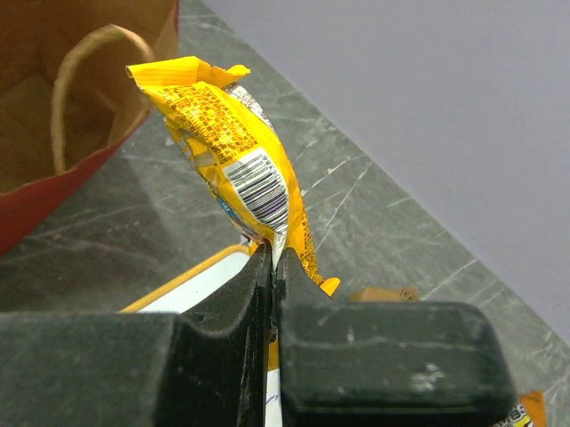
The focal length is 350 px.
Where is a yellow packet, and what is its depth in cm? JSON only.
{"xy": [215, 120], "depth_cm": 12.4}
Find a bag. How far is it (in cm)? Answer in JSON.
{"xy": [62, 128], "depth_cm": 43.0}
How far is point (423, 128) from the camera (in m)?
0.537
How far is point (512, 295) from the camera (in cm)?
57.4
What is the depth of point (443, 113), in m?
0.504
